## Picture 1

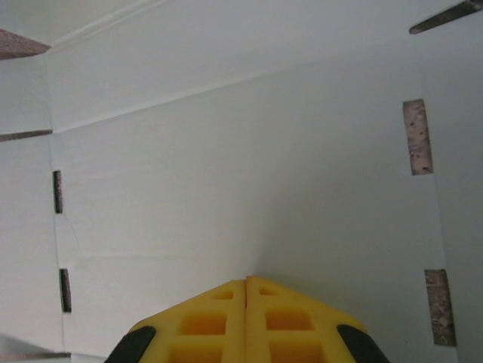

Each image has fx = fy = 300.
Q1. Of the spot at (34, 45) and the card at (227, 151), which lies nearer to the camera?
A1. The card at (227, 151), it seems.

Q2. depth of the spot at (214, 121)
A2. Estimated at 10 centimeters.

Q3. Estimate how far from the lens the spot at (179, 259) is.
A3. It's roughly 11 centimeters from the lens.

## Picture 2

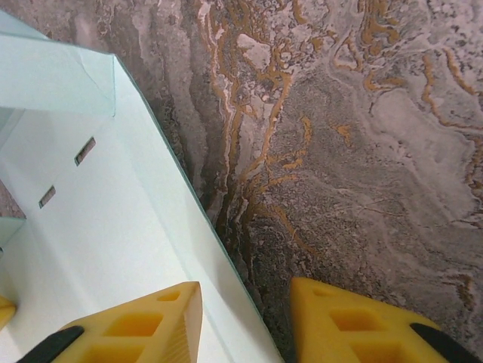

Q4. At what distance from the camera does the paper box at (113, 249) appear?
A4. About 14 centimeters.

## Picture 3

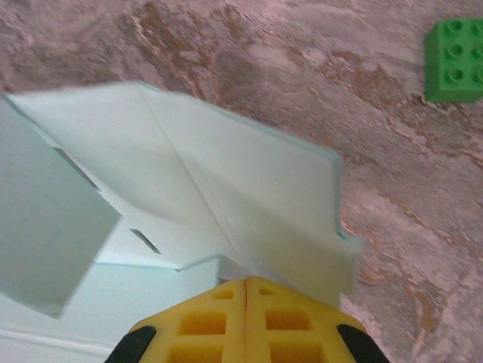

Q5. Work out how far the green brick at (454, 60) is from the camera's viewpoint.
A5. Approximately 18 centimeters.

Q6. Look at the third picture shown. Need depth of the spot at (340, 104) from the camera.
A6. The camera is 21 centimeters from the spot at (340, 104).

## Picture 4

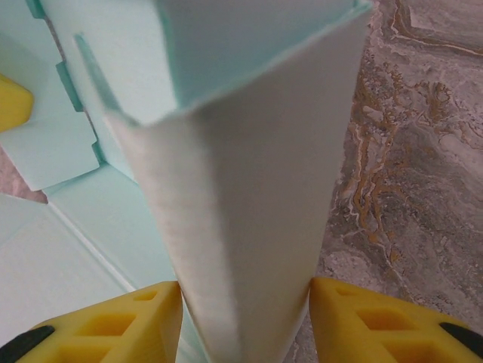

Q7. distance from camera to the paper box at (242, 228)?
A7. 6 centimeters.

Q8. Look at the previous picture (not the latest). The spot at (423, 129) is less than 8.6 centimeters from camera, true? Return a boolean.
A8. False

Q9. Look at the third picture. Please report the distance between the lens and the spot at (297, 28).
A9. The depth is 22 centimeters.

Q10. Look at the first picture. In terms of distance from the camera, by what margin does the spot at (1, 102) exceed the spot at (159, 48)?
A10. The spot at (1, 102) is 4 centimeters farther back.

